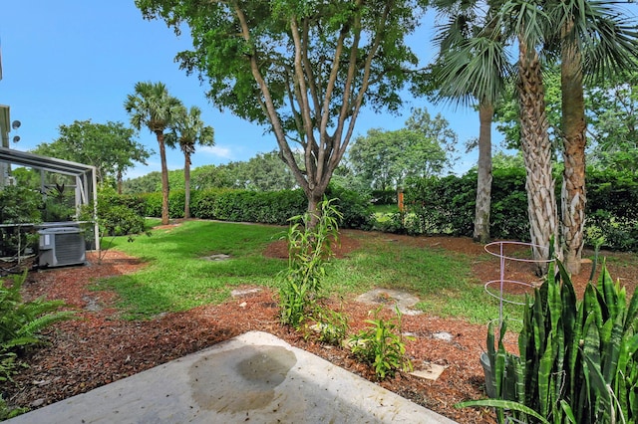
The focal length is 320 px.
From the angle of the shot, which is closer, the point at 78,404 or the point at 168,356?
the point at 78,404

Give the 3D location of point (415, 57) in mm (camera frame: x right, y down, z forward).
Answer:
(2512, -4048, 8242)

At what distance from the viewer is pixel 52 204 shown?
22.3 feet

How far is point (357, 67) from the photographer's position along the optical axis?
8.36 meters

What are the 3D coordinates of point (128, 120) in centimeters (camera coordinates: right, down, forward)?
(-927, -443, 1534)

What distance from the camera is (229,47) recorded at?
6.51 meters

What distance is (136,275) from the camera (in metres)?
5.77

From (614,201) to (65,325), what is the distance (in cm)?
905

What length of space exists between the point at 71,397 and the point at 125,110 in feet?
52.4

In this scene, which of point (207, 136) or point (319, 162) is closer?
point (319, 162)

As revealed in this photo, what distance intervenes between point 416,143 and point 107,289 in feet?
87.3

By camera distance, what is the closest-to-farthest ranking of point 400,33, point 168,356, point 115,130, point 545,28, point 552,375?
1. point 552,375
2. point 168,356
3. point 545,28
4. point 400,33
5. point 115,130

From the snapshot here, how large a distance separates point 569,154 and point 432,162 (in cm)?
2313

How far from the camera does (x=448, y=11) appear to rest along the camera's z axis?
6.55 meters

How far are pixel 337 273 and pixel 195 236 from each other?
708 cm

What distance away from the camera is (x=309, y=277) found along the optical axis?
3.06m

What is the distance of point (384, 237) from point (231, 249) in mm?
4257

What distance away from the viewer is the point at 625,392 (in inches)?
53.3

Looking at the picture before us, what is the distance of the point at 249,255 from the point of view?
7.63 meters

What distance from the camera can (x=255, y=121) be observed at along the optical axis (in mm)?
9469

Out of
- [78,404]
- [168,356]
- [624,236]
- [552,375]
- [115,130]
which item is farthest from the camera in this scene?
[115,130]

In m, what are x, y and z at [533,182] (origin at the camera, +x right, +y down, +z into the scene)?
(3.24, -0.44, 4.76)

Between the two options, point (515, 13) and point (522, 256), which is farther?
point (522, 256)
